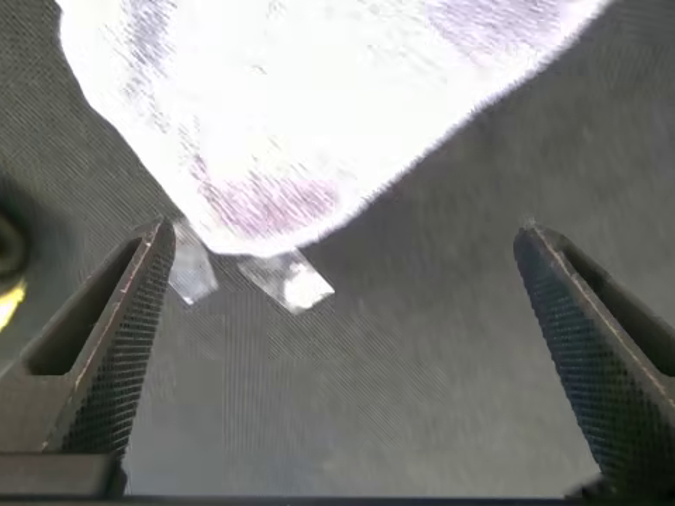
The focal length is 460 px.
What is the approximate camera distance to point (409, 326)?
17.2 centimetres

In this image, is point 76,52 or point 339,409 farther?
point 339,409

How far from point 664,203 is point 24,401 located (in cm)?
18.5

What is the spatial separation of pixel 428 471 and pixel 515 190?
0.14m

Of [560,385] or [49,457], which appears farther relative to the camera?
[560,385]

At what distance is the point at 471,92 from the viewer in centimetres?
12.1

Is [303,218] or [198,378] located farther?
[198,378]

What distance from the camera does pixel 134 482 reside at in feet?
0.66

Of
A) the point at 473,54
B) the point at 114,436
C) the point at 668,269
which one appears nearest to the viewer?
the point at 114,436

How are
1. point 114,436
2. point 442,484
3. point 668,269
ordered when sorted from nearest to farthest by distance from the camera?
point 114,436 < point 668,269 < point 442,484

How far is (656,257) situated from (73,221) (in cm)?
20.0

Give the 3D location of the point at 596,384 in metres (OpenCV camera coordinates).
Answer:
(0.049, 0.025, 0.089)

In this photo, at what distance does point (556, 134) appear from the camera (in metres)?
0.14

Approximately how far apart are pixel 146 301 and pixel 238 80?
6.0 cm

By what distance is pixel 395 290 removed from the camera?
16.4cm

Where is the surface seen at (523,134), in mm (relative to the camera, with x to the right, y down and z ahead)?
(56, -36, 142)

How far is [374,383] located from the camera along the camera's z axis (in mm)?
184

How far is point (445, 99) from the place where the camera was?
4.79 inches

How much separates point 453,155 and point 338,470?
0.486 ft

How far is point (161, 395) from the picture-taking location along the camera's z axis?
0.586 ft

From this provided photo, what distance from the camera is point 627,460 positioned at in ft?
0.27

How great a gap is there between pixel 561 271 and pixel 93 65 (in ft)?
0.38

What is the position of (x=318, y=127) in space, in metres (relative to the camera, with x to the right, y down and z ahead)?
(-0.005, -0.034, 0.121)
